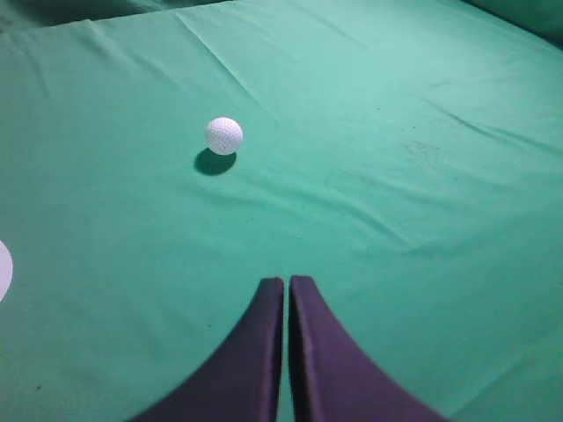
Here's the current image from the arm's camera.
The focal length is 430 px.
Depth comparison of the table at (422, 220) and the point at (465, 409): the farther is the table at (422, 220).
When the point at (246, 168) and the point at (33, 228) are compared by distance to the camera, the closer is the point at (33, 228).
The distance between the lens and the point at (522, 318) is 0.361 metres.
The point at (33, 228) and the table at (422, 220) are 0.357 metres apart.
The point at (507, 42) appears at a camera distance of 0.738 metres.
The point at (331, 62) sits 0.634 metres from the camera.
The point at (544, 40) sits 0.759 metres from the camera.
